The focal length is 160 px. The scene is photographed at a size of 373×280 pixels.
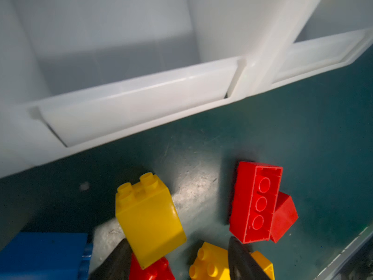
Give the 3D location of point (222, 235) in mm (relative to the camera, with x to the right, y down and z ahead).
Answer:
(36, 89, 153)

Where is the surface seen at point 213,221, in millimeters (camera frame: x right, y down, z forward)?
(25, 73, 147)

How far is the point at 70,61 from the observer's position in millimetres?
90

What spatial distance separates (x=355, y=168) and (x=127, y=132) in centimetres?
32.0

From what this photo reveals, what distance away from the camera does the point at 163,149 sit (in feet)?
0.394

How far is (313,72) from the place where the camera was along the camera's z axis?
12.4 cm

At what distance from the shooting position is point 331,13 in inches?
5.63

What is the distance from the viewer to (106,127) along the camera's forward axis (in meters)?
0.065

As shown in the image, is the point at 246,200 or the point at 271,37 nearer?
the point at 271,37

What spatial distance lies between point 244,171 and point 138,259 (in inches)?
4.13

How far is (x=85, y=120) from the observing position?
0.059 metres

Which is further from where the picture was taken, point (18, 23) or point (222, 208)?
point (222, 208)

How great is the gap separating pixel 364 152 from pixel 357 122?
2.02 inches

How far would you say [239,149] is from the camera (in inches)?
5.91

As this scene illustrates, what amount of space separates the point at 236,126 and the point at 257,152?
0.118ft

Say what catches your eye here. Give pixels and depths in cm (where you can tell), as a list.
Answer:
- red brick (151, 268)
- yellow brick (149, 218): 8.8 cm
- blue brick (35, 255): 7.9 cm

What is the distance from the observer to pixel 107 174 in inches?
4.19

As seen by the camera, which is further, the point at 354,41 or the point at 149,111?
the point at 354,41
